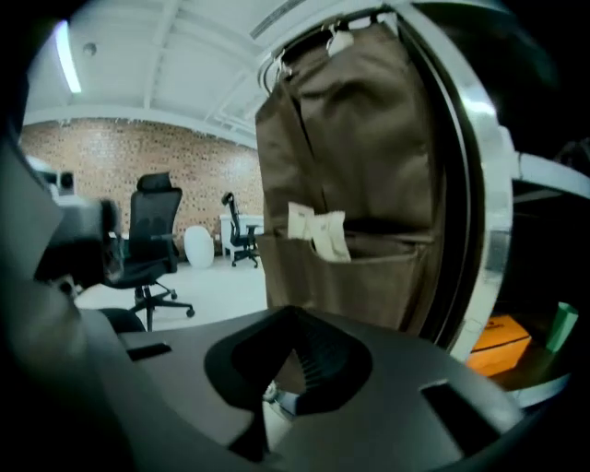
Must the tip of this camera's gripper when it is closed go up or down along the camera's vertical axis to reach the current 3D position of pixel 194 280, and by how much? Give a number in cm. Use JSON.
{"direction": "down", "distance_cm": 52.0}

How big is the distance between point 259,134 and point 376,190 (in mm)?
191

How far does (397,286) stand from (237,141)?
3413 millimetres

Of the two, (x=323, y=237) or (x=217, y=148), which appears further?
(x=217, y=148)

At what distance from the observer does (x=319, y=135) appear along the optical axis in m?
0.115

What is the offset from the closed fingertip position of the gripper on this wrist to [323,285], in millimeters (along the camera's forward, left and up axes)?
(48, -40, -6)

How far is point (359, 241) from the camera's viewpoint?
145 millimetres

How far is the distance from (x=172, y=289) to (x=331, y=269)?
1.517 m

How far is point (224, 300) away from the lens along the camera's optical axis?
115.4 cm

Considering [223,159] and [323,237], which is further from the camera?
[223,159]

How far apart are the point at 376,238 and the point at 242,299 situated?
1.358 metres

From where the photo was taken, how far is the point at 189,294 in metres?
1.159

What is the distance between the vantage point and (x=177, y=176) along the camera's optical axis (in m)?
1.866

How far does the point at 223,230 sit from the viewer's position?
251.1 cm

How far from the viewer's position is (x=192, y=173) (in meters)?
2.041

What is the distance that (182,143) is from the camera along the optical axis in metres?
1.804

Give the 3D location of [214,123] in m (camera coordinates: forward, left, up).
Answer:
(2.038, 1.566, 2.175)

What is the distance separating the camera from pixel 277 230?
244 mm

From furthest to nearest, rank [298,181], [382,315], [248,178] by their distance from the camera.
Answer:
[248,178]
[298,181]
[382,315]

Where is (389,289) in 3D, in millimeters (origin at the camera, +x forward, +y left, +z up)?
(100, -80, -47)

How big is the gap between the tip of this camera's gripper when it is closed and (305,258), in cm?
8.6

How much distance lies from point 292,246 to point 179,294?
5.307ft

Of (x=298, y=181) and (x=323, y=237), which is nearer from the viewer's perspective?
(x=323, y=237)

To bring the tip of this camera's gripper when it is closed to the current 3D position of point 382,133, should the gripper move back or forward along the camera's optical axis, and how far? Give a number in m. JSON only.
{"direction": "back", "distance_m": 0.021}

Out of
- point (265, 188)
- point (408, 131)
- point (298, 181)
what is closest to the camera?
point (408, 131)

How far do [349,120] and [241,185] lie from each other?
3094 millimetres

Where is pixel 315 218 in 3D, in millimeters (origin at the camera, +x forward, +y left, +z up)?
(148, -22, 17)
